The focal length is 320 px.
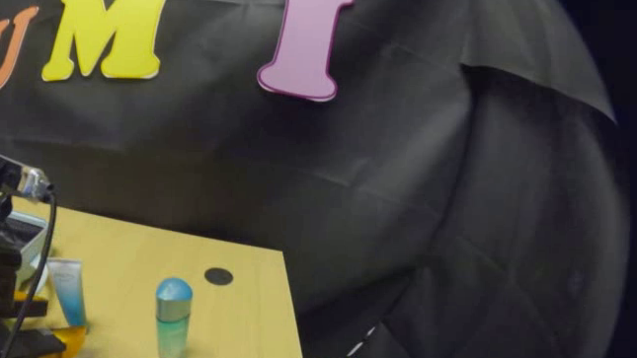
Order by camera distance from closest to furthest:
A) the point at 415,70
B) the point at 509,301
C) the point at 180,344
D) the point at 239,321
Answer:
the point at 180,344 < the point at 239,321 < the point at 509,301 < the point at 415,70

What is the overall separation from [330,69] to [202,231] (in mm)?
512

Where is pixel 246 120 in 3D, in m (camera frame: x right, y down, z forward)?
(-0.144, -0.141, 0.628)

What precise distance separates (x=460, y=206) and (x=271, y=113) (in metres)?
0.550

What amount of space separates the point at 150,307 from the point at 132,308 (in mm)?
31

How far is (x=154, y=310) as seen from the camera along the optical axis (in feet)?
1.352

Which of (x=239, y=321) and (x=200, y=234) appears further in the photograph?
(x=200, y=234)

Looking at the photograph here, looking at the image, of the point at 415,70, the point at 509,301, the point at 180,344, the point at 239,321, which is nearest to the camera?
the point at 180,344

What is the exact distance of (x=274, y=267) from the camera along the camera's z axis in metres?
0.660

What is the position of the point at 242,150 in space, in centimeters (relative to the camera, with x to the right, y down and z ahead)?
(-16.0, -7.2, 65.2)

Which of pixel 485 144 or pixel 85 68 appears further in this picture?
pixel 485 144

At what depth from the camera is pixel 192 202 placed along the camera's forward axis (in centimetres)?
66.5

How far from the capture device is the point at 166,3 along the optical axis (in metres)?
0.525

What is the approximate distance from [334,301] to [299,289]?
120mm

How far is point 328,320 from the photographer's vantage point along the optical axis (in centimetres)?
84.7

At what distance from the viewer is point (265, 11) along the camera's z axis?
1.845ft

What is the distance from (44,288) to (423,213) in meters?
0.887

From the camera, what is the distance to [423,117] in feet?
2.452

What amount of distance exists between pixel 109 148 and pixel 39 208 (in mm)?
310

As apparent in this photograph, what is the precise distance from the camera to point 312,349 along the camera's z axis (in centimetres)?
88.2

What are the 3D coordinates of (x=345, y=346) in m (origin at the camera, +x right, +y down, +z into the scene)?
(0.117, 0.628, 0.906)

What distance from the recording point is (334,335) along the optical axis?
0.875 metres

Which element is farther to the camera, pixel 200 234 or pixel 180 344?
pixel 200 234
